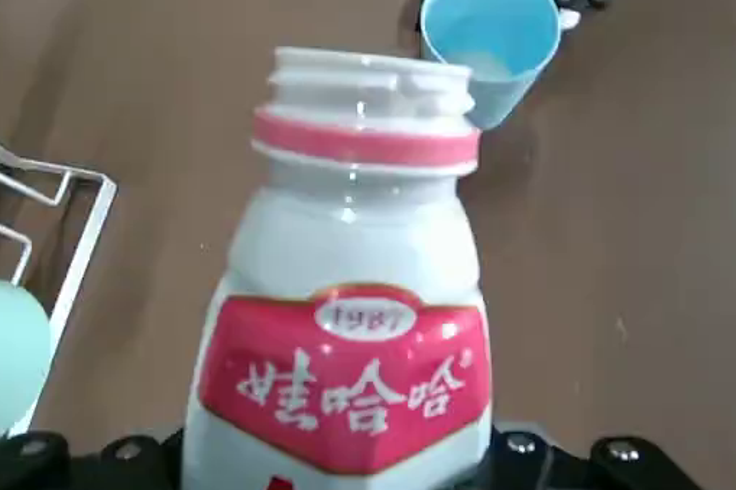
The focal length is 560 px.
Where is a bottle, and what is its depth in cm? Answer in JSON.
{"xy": [337, 419], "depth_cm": 8.5}
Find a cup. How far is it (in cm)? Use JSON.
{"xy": [489, 19], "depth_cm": 35.2}
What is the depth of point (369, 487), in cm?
8.7
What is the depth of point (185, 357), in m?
0.326
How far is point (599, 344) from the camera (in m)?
0.330
